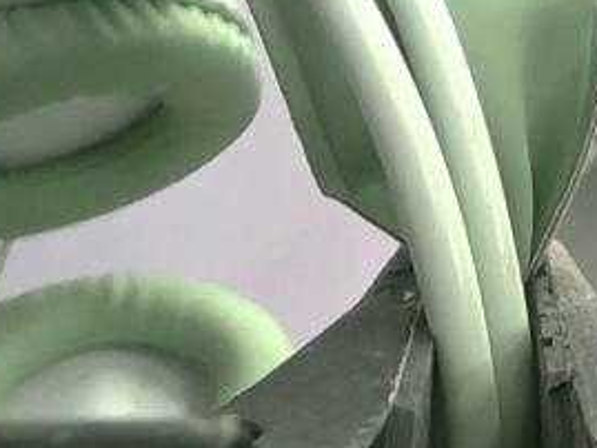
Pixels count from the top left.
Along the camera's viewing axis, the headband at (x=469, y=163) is 4.2 in out.
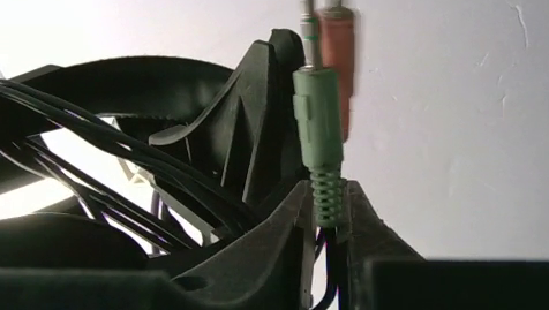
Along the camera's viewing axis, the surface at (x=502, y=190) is 26.3 in out.
